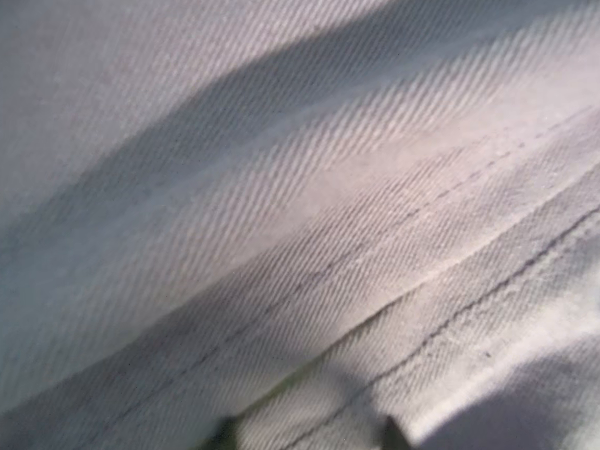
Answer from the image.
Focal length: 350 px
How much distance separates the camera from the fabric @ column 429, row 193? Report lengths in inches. 3.4
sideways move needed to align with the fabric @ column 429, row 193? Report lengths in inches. 1.2 right
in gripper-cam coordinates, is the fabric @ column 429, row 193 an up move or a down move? up
